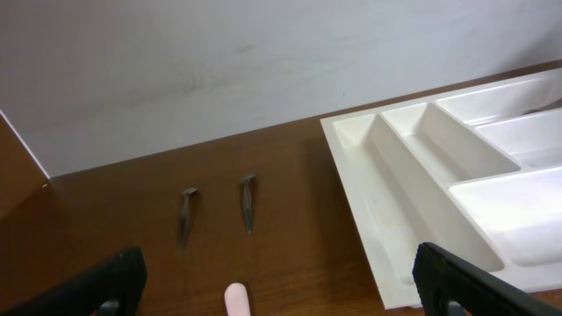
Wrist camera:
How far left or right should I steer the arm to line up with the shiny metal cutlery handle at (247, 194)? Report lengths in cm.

5.2 to the left

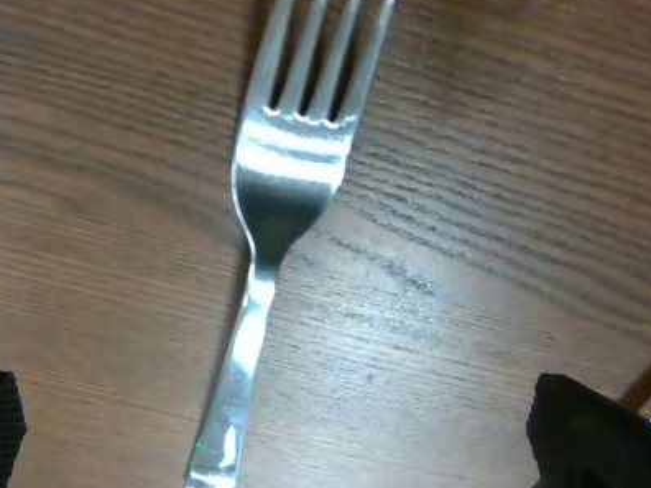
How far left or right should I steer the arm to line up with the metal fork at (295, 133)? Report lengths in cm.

0.6 to the right

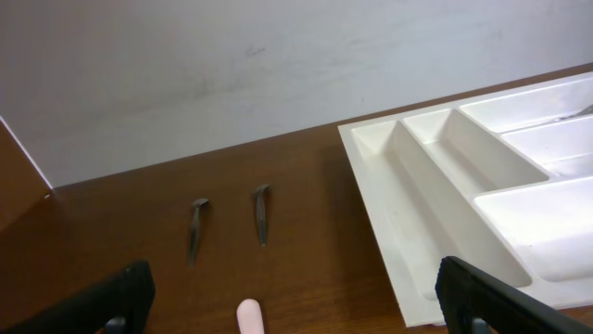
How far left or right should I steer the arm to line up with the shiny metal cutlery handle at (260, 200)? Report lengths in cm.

5.3 to the left

